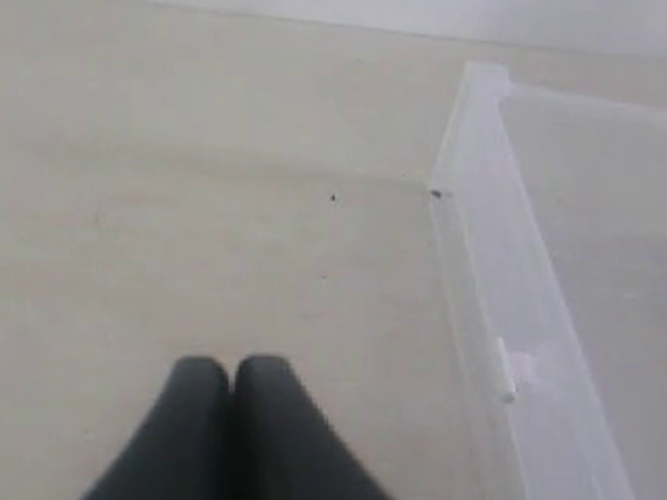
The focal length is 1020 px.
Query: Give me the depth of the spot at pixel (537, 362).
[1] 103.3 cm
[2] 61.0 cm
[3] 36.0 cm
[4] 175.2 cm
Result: 3
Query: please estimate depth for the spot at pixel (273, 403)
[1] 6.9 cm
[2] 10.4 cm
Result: 2
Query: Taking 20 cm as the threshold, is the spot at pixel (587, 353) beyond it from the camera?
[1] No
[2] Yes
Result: 2
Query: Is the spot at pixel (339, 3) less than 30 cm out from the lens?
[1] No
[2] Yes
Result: 1
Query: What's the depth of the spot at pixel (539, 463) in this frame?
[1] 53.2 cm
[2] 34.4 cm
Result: 2
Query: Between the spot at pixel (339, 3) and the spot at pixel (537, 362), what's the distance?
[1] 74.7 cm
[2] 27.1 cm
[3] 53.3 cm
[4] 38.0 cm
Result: 4
